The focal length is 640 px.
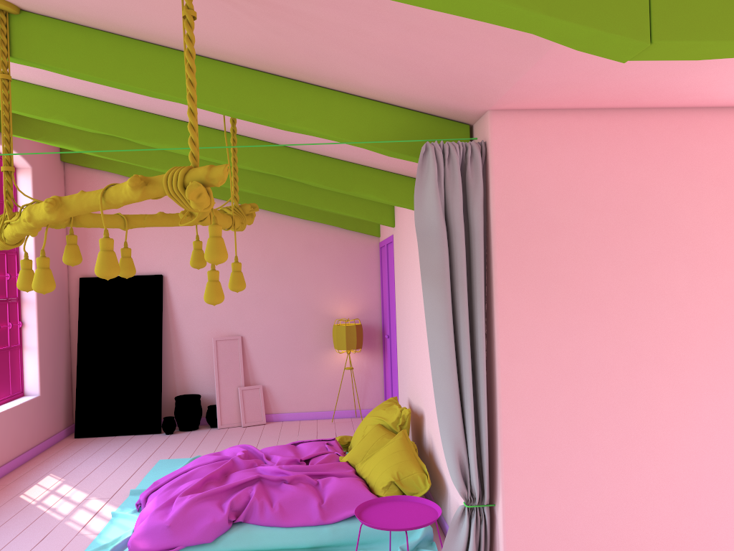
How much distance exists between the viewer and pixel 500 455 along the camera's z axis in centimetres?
345

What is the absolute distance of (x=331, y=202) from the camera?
7.51 meters

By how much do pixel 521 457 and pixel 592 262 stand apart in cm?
113

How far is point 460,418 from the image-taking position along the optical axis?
3.50 m

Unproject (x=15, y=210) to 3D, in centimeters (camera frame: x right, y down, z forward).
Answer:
(-442, -91, 799)

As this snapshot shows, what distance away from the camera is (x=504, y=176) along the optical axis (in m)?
3.44

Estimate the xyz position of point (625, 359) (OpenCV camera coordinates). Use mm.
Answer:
(1420, 423, 3494)

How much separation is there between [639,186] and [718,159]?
484 millimetres

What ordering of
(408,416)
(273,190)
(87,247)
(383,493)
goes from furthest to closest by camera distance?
(87,247) > (273,190) > (408,416) > (383,493)

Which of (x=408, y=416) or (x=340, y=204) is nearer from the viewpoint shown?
(x=408, y=416)

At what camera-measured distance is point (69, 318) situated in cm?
909

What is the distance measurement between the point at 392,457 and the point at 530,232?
8.51ft

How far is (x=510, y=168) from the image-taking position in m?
3.44

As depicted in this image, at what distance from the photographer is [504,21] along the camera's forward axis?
1.80 m

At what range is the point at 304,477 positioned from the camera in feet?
17.1

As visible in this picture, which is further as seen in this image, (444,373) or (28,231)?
(444,373)

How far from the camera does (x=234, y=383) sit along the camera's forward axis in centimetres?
912

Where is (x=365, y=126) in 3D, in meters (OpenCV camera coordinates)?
(-0.01, -0.91, 3.71)

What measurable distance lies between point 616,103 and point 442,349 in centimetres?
161

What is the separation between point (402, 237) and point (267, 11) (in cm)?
431

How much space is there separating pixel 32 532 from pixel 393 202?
4179mm

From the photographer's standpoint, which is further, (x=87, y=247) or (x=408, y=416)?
(x=87, y=247)

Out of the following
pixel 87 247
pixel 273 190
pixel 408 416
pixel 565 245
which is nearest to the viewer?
pixel 565 245
